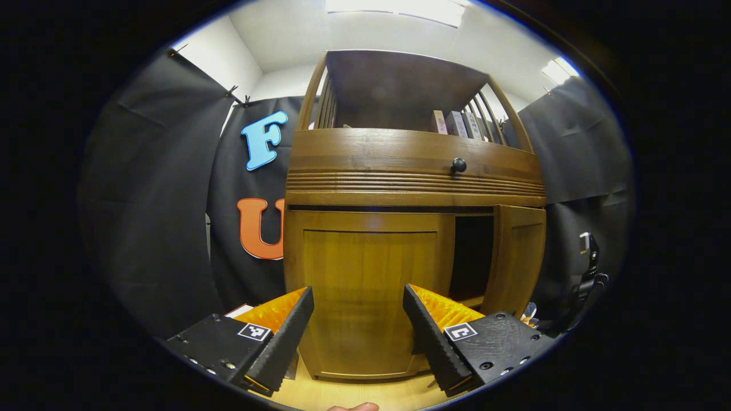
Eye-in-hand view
| camera proximity the surface at (x=293, y=123) vs the shoe cabinet at (x=411, y=188) | The shoe cabinet at (x=411, y=188) |
| estimated depth of the surface at (x=330, y=189) | 257 mm |
| the surface at (x=326, y=222) depth estimate | 255 mm |
| closer to camera (the surface at (x=227, y=109) vs the surface at (x=421, y=198)) | The surface at (x=421, y=198) |
| camera depth of the surface at (x=322, y=117) | 436 mm |
| the surface at (x=262, y=276) depth from viewpoint | 660 mm |
